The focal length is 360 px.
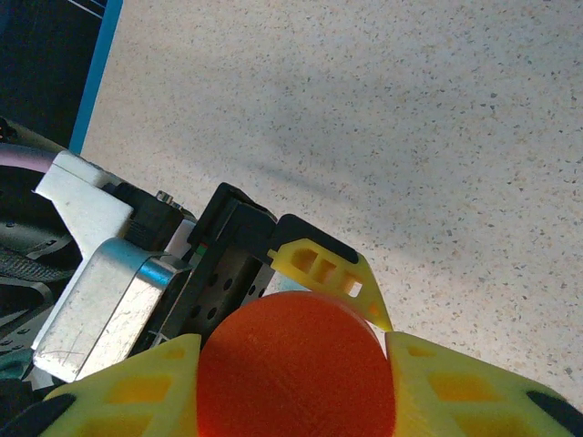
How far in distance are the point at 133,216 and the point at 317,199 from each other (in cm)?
23.9

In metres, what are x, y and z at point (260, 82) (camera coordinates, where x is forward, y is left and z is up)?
(0.394, 0.035, 0.155)

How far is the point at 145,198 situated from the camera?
0.115 meters

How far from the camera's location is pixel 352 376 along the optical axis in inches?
3.07

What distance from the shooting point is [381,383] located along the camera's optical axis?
0.077m

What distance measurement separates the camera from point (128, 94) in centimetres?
55.1

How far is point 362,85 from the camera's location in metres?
0.323

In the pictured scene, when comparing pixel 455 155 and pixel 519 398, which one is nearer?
pixel 519 398

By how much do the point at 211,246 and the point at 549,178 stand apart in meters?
0.226

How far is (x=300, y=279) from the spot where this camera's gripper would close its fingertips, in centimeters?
6.6

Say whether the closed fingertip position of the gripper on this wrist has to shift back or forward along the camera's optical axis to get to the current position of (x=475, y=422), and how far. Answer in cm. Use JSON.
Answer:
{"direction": "back", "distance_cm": 3.8}

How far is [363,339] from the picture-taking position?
0.080 meters

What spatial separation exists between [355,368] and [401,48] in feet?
0.986

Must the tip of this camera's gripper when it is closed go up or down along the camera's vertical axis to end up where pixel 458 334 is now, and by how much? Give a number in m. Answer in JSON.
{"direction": "down", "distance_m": 0.048}

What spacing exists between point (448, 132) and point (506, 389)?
248mm

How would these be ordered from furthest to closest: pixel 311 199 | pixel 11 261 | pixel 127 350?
pixel 311 199 → pixel 11 261 → pixel 127 350

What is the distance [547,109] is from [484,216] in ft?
0.270

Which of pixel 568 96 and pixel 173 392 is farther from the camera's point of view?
pixel 568 96

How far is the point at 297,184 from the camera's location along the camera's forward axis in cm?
35.3

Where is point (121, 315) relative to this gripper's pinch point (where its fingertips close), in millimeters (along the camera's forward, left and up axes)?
(6, 49, 9)

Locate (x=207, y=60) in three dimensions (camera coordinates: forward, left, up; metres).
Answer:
(0.450, 0.109, 0.205)

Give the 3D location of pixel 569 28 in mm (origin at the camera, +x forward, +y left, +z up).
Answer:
(238, -186, 130)

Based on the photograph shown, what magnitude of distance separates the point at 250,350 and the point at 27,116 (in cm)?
72.8

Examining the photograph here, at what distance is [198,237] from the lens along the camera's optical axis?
16.8cm

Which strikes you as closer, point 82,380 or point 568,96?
point 82,380

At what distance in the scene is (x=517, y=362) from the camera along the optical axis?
23.8cm

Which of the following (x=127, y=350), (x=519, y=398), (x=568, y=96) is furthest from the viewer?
(x=568, y=96)
